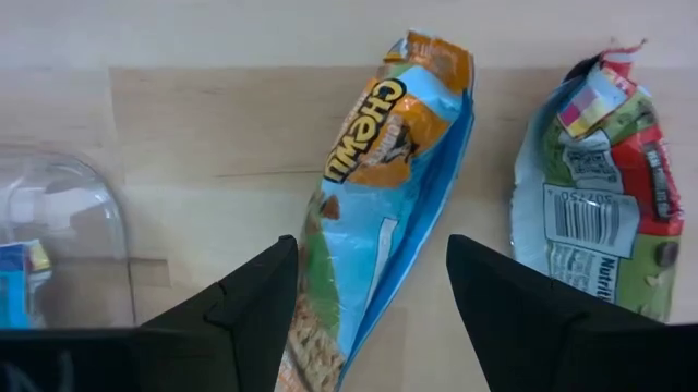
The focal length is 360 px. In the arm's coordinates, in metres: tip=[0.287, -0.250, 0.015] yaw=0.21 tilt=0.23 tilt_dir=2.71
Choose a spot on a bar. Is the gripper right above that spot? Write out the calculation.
Bar: at (382, 196)
Where the gripper would land: (381, 251)
Error right in the image ≈ 0.000 m
Error up in the image ≈ 0.018 m
Image right, in the arm's axes = (cos(yaw), sin(yaw)) = (cos(0.21), sin(0.21)) = (0.978, 0.208)
Image up, in the arm's axes = (-sin(yaw), cos(yaw)) = (-0.208, 0.978)
Move = error right × image right + error up × image up = 0.000 × (0.978, 0.208) + 0.018 × (-0.208, 0.978) = (-0.004, 0.018) m
Goal = tip + move = (0.287, -0.250) + (-0.004, 0.018) = (0.283, -0.232) m
Length of the move = √((-0.004)² + 0.018²) = 0.018 m
Lined up (within 0.02 m)? 0.018 < 0.02, so yes
